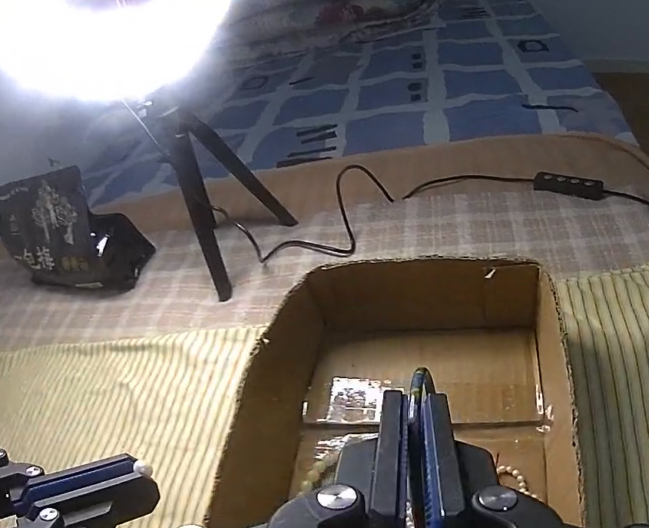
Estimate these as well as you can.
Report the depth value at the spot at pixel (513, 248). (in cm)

I'd estimate 37.8 centimeters.

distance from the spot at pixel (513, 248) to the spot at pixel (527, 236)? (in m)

Close to 0.021 meters.

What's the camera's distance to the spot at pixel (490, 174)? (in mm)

Looks like 468 millimeters.

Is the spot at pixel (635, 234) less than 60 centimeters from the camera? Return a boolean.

true

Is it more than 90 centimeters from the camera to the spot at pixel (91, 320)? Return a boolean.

false

